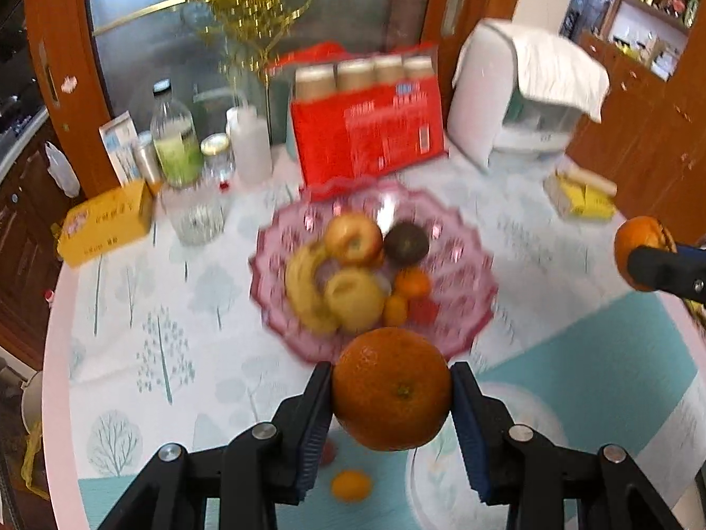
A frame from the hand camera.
toward the small orange fruit at (x=411, y=282), the camera-relative depth direction for the large orange at (x=390, y=392): farther
the yellow box at (x=112, y=220) is the destination; in depth from the camera, the large orange at (x=390, y=392) goes farther
Left/right direction to push the large orange at (x=390, y=392) to the yellow box at (x=112, y=220): left.
the on-screen vertical direction for getting the large orange at (x=390, y=392) to the small orange fruit at (x=411, y=282) is up
